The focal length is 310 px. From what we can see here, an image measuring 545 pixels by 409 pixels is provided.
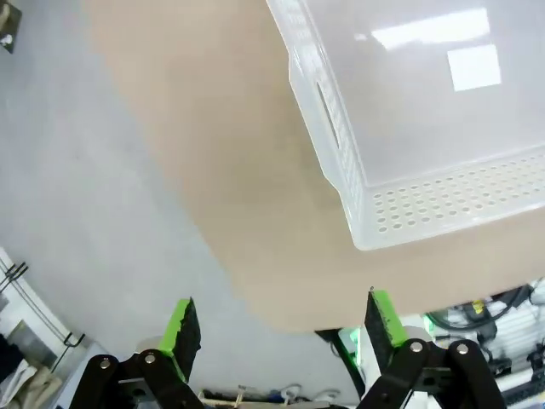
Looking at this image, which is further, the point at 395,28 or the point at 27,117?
the point at 27,117

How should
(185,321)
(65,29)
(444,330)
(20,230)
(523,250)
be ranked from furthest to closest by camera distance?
(20,230)
(65,29)
(444,330)
(523,250)
(185,321)

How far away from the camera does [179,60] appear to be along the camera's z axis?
25.4 cm

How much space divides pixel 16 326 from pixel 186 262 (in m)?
2.340

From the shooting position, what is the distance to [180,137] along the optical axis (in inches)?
11.72

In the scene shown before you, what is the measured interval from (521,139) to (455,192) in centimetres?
9.7

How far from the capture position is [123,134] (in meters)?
1.305

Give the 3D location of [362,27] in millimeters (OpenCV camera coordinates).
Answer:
(72, -145, 210)

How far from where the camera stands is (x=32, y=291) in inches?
98.33

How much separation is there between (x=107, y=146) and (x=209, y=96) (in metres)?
1.347

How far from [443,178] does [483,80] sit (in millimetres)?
98

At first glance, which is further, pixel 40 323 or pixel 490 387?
pixel 40 323

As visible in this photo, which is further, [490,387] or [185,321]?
[185,321]

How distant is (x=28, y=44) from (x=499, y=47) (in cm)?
193.4

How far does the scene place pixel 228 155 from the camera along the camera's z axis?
0.298 m

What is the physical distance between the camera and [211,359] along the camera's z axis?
2.191 meters

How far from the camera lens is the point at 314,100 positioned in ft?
0.619

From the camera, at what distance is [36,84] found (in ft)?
4.083

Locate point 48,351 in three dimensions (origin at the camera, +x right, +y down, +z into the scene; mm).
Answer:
(-2375, 1515, 2419)

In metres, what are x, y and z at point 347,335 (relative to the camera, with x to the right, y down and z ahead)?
(0.151, 0.255, 0.577)

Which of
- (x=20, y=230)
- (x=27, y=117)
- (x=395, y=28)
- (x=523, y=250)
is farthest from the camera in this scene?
(x=20, y=230)

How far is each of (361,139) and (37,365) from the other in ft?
11.245

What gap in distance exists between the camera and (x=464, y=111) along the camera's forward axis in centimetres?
22.5
